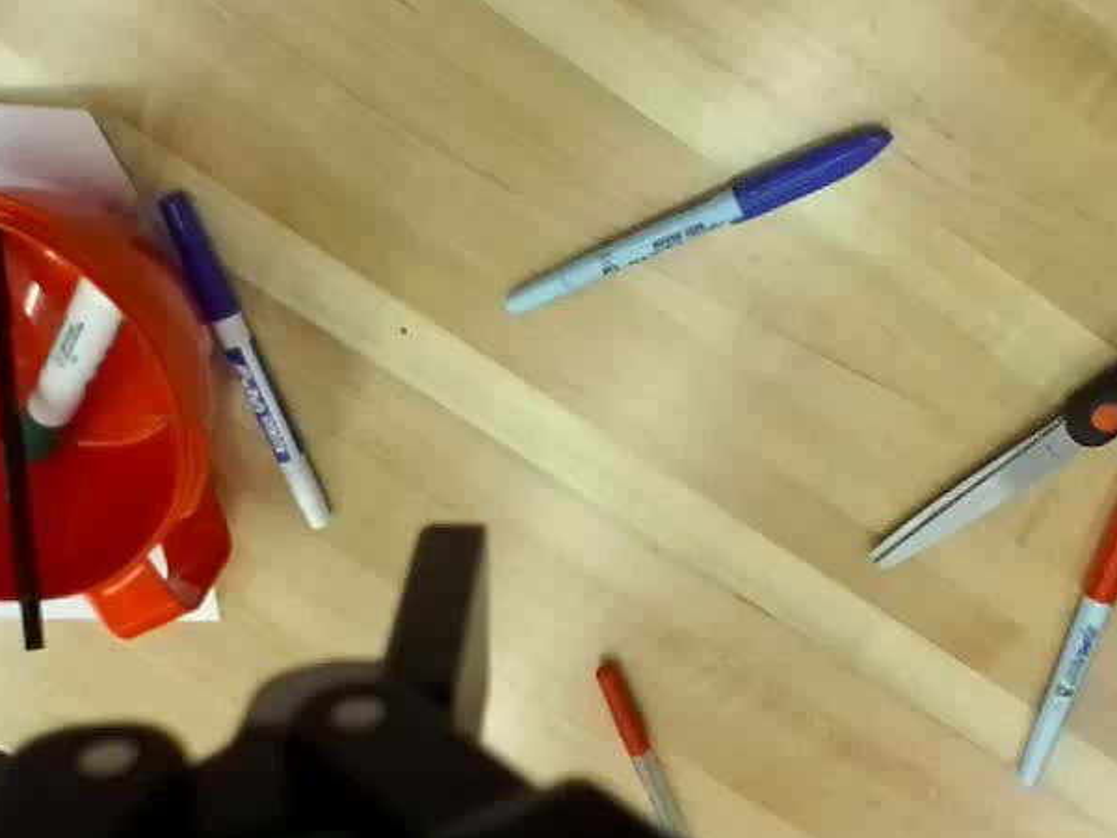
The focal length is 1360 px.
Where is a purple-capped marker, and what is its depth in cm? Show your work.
Location: (242, 355)
Edges: (164, 193), (328, 521)
Size in the image = sqrt((328 - 164)^2 + (521 - 193)^2) = 367 px
Actual size ≈ 13.5 cm
Depth = focal length * actual size / size in the image = 1360 * 13.5 / 367 = 50.0 cm
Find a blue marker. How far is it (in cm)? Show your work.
Location: (709, 216)
Edges: (506, 302), (890, 133)
Size in the image = sqrt((890 - 506)^2 + (302 - 133)^2) = 420 px
Actual size ≈ 14.2 cm
Depth = focal length * actual size / size in the image = 1360 * 14.2 / 420 = 46.0 cm
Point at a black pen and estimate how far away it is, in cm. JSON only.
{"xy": [8, 432], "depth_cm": 46.2}
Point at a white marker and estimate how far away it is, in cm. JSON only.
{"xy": [75, 352], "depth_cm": 44.5}
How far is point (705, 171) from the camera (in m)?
0.458
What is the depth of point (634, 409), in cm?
49.9
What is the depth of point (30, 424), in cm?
48.8
